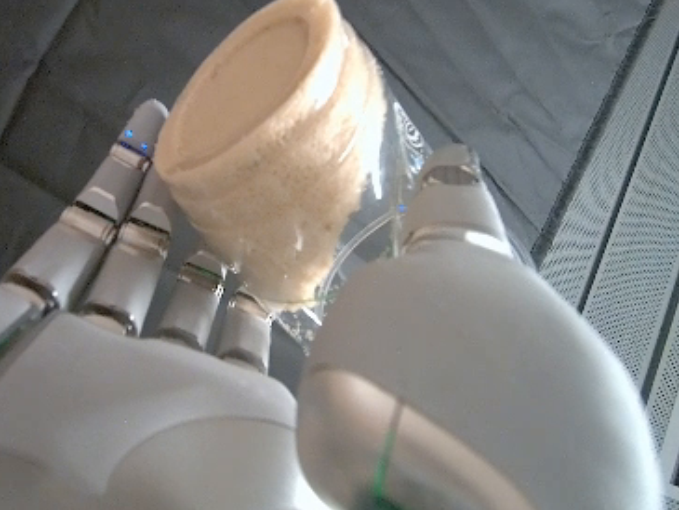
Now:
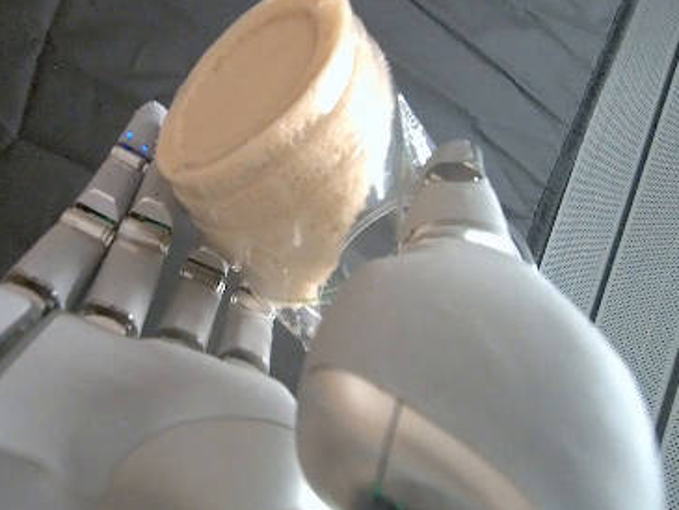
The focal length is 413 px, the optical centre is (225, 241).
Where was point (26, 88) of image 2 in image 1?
[11, 108]
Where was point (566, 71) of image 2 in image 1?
[539, 178]
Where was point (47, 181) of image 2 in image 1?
[16, 205]
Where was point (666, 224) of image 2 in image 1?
[612, 330]
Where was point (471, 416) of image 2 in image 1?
on the gripper
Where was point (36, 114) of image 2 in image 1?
[17, 137]
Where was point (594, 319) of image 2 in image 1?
hidden
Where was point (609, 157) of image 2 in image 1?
[564, 258]
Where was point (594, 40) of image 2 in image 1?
[565, 153]
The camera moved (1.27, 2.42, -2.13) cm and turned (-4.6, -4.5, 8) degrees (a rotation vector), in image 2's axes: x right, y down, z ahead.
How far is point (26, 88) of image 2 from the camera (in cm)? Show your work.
Same point in image 1: (11, 108)
Lens distortion: small, but non-square pixels can throw off triangulation
Depth by eye ≈ 44.4 cm
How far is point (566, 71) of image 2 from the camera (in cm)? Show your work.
Same point in image 1: (539, 178)
Lens distortion: small, but non-square pixels can throw off triangulation
Depth by eye ≈ 67.1 cm
